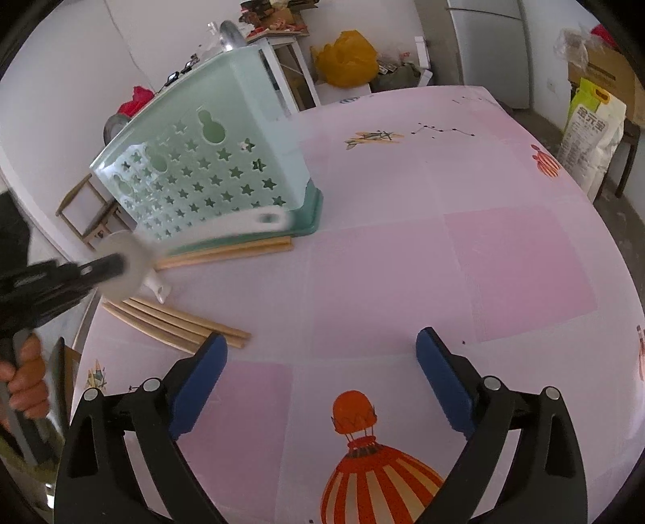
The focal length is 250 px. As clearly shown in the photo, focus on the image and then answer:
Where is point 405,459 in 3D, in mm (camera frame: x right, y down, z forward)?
(39, 86, 81)

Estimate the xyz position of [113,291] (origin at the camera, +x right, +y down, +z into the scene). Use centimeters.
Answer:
(-16.3, 1.9, 14.6)

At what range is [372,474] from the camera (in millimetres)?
80

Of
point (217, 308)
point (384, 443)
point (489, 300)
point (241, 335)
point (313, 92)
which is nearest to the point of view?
point (384, 443)

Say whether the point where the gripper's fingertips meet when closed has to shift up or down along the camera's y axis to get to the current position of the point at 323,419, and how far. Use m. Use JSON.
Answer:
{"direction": "down", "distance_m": 0.038}

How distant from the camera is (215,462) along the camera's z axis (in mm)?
101

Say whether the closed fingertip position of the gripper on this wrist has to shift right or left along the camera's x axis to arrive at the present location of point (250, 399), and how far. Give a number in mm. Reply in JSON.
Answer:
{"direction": "left", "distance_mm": 40}

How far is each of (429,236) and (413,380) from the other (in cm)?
9.2

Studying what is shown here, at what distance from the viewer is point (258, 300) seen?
16.5cm

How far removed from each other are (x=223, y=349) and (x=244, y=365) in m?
0.037

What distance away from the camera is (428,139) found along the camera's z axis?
8.81 inches

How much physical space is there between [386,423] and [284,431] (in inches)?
2.04

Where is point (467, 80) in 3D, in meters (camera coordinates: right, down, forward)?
(0.939, -1.178, 1.020)

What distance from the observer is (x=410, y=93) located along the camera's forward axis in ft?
1.103

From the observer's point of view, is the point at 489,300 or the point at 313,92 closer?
the point at 489,300

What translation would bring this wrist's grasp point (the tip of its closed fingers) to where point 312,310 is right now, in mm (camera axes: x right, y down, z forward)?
(-5, -10, 18)

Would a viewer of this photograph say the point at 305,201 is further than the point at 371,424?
Yes

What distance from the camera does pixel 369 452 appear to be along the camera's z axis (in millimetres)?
88

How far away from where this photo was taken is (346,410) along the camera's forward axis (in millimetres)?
105

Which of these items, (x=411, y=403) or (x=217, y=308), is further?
(x=217, y=308)

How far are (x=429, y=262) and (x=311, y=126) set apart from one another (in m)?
0.312

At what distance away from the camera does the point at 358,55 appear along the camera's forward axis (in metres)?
1.149

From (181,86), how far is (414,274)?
17.8 cm

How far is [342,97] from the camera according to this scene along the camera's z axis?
4.451 ft

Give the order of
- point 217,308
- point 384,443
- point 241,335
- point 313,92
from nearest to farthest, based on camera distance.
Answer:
point 384,443, point 241,335, point 217,308, point 313,92

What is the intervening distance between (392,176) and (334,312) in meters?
0.134

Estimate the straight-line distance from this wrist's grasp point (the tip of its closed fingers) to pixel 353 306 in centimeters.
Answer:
2.5
